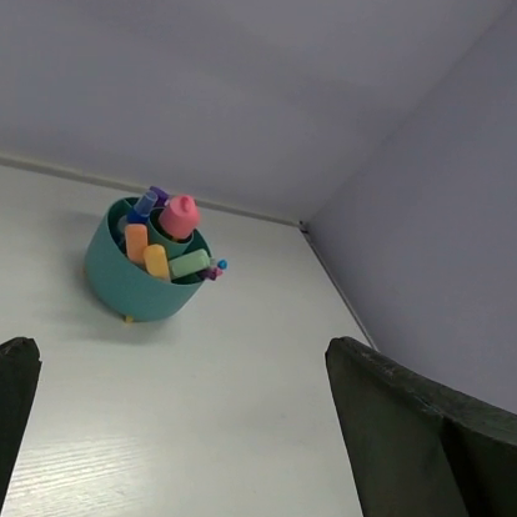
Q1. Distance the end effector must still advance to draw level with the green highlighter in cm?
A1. 30.7cm

